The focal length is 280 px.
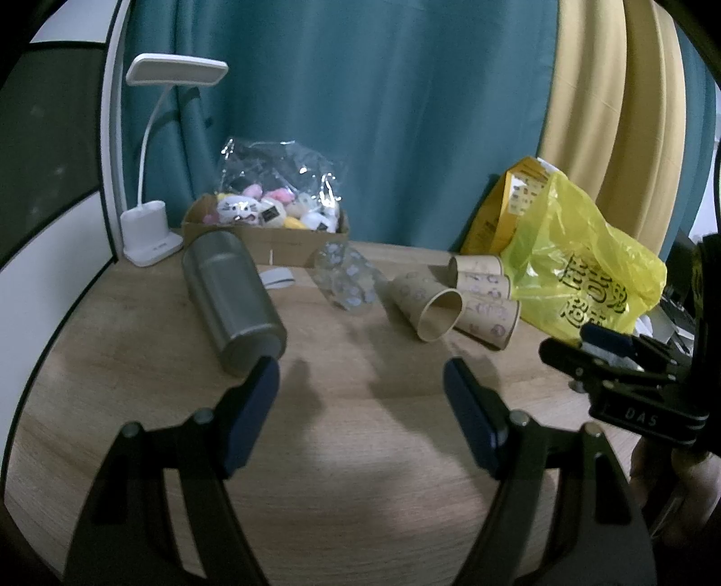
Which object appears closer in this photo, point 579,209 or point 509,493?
point 509,493

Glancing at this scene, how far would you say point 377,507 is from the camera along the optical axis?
16.8 centimetres

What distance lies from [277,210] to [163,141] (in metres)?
0.245

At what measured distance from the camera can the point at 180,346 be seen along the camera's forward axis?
0.826ft

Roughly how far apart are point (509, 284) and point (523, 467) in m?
0.373

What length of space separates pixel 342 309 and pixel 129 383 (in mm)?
275

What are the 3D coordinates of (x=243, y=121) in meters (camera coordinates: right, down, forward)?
(-0.189, -0.286, 0.359)

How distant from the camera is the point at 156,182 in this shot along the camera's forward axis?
358 mm

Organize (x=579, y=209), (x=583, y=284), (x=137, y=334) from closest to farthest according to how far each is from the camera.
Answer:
(x=137, y=334) < (x=579, y=209) < (x=583, y=284)

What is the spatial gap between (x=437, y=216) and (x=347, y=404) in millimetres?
419

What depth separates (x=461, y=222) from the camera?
1.758ft

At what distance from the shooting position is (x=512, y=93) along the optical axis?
1.222 ft

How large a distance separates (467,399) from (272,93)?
18.59 inches

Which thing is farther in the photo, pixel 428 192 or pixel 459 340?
pixel 428 192

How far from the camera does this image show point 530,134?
1.457ft

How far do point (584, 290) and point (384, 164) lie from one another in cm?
43.7

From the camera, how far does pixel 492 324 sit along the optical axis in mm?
323

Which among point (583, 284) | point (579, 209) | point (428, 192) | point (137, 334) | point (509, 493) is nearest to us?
point (509, 493)

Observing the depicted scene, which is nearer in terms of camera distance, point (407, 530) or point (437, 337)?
point (407, 530)

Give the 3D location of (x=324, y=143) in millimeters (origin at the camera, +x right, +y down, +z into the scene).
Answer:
(-58, -263, 425)

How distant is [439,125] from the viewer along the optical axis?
1.364 ft

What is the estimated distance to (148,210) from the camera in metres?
0.345

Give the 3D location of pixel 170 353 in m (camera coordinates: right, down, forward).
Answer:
(-0.201, 0.062, 0.241)
